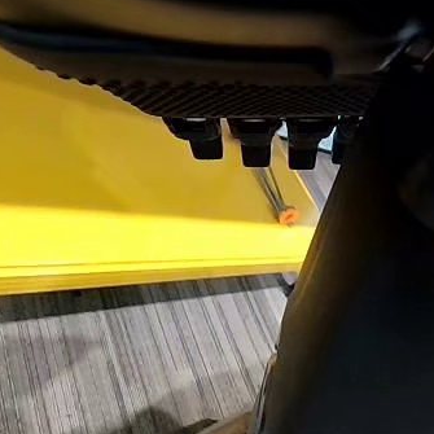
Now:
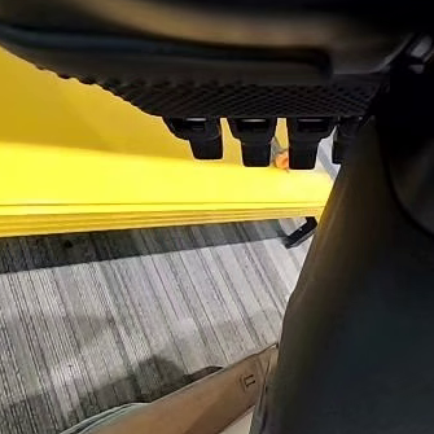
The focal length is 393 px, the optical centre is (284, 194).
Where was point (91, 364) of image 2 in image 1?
[89, 414]
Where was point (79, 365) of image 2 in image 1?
[78, 415]
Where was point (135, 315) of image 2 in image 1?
[135, 364]
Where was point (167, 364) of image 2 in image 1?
[163, 416]
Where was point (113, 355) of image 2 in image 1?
[111, 406]
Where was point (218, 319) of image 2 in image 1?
[216, 370]
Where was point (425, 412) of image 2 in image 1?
on the gripper
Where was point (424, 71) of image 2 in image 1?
on the gripper
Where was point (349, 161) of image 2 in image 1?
on the gripper
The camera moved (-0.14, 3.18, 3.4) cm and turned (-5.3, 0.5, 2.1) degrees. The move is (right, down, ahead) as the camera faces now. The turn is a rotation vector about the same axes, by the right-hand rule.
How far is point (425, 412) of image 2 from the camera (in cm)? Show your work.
Match in image 1: it moves with the camera, so can't triangulate
Depth by eye ≈ 8.4 cm
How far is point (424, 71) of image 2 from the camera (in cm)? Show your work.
Match in image 1: it moves with the camera, so can't triangulate
Depth by eye ≈ 6.4 cm
